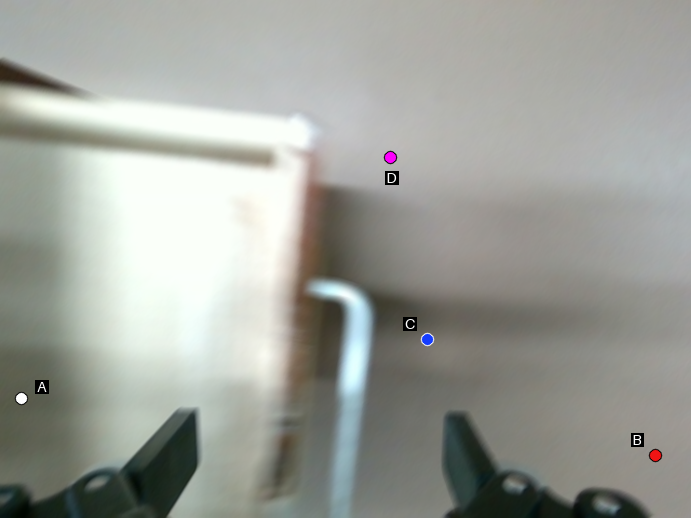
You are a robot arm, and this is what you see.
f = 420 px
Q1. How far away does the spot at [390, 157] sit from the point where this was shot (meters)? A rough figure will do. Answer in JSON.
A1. {"answer_m": 0.36}

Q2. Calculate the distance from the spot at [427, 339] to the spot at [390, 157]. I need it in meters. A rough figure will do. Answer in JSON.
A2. {"answer_m": 0.17}

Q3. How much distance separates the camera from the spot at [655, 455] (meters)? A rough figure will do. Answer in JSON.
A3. {"answer_m": 0.40}

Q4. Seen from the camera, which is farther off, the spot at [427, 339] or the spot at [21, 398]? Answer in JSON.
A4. {"answer": "spot at [427, 339]"}

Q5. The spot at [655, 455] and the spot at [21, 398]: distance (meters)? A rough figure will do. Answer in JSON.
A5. {"answer_m": 0.53}

